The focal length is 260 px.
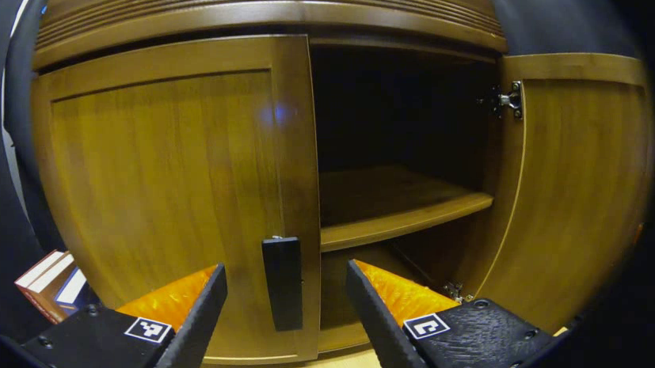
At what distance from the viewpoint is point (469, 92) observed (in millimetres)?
298

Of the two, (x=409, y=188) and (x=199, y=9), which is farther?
(x=409, y=188)

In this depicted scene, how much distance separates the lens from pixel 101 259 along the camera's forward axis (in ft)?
0.577

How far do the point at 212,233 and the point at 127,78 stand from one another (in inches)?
6.29

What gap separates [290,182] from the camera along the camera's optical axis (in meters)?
0.199

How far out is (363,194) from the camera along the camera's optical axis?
1.172ft

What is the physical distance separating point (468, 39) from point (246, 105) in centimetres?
23.6

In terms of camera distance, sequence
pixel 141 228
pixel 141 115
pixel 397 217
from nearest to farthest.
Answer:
pixel 141 115 → pixel 141 228 → pixel 397 217

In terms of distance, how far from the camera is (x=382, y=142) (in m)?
0.530

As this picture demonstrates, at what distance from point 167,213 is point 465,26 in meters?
0.353

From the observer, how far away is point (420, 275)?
1.697 feet

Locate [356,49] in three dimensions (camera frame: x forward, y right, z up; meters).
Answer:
(0.192, 0.029, 0.132)

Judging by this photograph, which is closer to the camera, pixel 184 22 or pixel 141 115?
pixel 184 22

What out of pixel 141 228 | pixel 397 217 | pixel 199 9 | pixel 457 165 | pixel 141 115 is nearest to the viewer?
pixel 199 9

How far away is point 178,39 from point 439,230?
0.496 metres

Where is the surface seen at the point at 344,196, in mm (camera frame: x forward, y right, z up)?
(352, 23, -20)

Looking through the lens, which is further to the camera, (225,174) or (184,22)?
(225,174)

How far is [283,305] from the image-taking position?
0.224m

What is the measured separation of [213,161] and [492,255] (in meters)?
0.385

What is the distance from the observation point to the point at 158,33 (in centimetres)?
11.6

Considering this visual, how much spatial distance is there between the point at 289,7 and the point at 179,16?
0.267 feet

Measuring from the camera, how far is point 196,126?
161 millimetres

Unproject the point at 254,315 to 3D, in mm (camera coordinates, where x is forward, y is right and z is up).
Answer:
(246, -75, -174)
